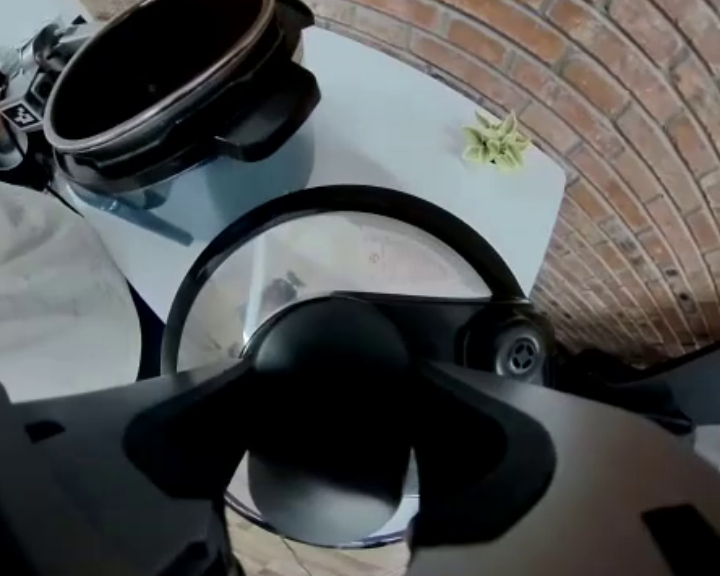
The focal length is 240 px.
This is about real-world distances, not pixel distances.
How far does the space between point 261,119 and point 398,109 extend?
31.3cm

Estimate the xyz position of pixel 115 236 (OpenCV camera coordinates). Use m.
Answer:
(-0.393, -0.067, 0.280)

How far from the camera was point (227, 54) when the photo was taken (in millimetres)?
86

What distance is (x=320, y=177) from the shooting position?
30.3 cm

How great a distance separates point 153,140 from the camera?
9.1 centimetres

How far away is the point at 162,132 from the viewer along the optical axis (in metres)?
0.09

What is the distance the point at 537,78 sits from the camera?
0.26 meters

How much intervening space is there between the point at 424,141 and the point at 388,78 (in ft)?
0.48

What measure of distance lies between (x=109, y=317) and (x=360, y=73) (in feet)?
1.88

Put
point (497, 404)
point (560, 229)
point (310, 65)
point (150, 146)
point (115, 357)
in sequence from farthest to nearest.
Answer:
point (560, 229), point (310, 65), point (115, 357), point (150, 146), point (497, 404)

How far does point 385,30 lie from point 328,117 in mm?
232

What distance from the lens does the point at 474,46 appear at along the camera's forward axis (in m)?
0.26

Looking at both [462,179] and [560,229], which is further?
[560,229]

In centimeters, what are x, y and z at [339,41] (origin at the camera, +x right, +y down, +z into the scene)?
(-2.8, -47.8, 33.3)

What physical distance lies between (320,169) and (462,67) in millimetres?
321

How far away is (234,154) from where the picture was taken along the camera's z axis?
11.8cm

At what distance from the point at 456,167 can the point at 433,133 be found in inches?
2.67

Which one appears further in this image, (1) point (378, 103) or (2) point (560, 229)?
(2) point (560, 229)

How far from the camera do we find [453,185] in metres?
0.33

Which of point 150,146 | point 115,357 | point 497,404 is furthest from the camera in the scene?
point 115,357

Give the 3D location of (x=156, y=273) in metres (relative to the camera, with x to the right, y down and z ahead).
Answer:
(-0.290, -0.010, 0.285)

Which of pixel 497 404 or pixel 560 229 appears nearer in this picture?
pixel 497 404

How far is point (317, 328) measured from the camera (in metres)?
0.10
